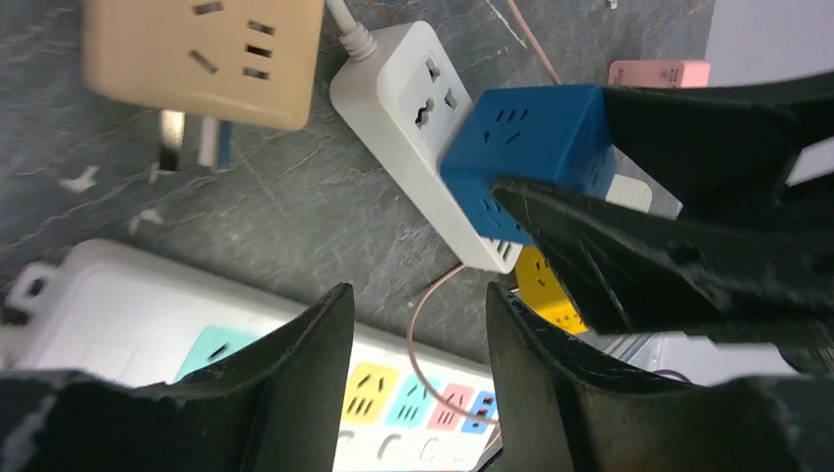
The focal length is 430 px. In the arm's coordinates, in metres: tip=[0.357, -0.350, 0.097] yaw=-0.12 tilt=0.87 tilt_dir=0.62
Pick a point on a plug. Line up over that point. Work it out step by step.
Plug: at (531, 138)
Going straight down, the gripper lands at: (302, 230)
Offset right in the image: about 0.074 m
Offset up in the image: about 0.045 m
Image right, in the arm's axes = (cos(yaw), sin(yaw)) = (cos(-0.12), sin(-0.12)) = (0.993, -0.120)
Image up, in the arm's axes = (-sin(yaw), cos(yaw)) = (0.120, 0.993)
Move = offset right * image right + offset up * image up = 0.074 * (0.993, -0.120) + 0.045 * (0.120, 0.993) = (0.079, 0.036) m
Target = tip + move = (0.357, -0.350) + (0.079, 0.036) = (0.436, -0.314) m
Distance to move = sqrt(0.079^2 + 0.036^2) = 0.087 m
Lined up before moving (within 0.02 m)? 0.087 >= 0.02, so no
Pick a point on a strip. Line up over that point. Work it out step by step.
Strip: at (413, 88)
Going straight down, the gripper lands at: (302, 230)
Offset right in the image: about 0.041 m
Offset up in the image: about 0.065 m
Image right, in the arm's axes = (cos(yaw), sin(yaw)) = (cos(-0.12), sin(-0.12)) = (0.993, -0.120)
Image up, in the arm's axes = (-sin(yaw), cos(yaw)) = (0.120, 0.993)
Move = offset right * image right + offset up * image up = 0.041 * (0.993, -0.120) + 0.065 * (0.120, 0.993) = (0.049, 0.060) m
Target = tip + move = (0.357, -0.350) + (0.049, 0.060) = (0.406, -0.290) m
Distance to move = sqrt(0.049^2 + 0.060^2) = 0.077 m
Lined up before moving (within 0.02 m)? 0.077 >= 0.02, so no
